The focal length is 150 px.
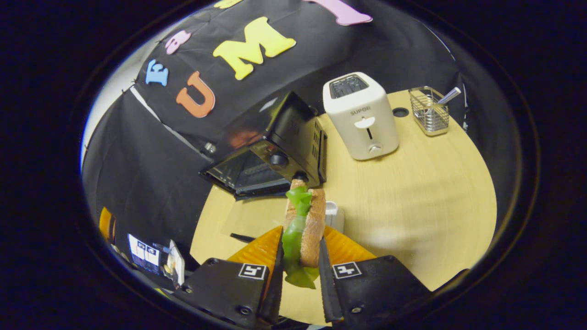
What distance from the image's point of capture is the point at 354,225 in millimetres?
261

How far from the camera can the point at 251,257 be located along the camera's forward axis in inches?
3.14

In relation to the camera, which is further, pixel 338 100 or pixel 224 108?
pixel 224 108

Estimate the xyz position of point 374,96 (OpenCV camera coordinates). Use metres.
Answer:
(0.141, -0.145, 0.203)

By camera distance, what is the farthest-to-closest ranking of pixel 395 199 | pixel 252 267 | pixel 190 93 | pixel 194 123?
pixel 194 123, pixel 190 93, pixel 395 199, pixel 252 267

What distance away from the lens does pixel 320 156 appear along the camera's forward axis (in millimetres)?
366

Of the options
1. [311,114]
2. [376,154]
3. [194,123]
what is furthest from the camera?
[194,123]

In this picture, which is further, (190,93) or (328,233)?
(190,93)

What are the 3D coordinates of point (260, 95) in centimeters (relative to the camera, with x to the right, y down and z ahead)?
(-15.8, -38.0, 58.5)

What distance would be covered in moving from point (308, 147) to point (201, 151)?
1071 mm

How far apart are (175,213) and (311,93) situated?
4.334 feet

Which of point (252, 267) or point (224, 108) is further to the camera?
point (224, 108)

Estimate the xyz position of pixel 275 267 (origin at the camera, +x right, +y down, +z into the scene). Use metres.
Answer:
(-0.012, 0.069, 0.070)

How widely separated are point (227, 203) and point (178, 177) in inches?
21.40

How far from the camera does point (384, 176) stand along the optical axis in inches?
11.31

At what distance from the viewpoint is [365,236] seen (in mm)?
231

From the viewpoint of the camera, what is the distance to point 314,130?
0.38 m

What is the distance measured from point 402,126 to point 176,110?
1292 millimetres

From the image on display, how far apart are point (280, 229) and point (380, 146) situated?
0.956ft

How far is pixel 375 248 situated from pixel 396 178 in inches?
6.67

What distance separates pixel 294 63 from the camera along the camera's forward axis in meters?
0.44

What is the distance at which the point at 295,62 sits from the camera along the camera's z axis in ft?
1.42

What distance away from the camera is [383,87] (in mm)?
423
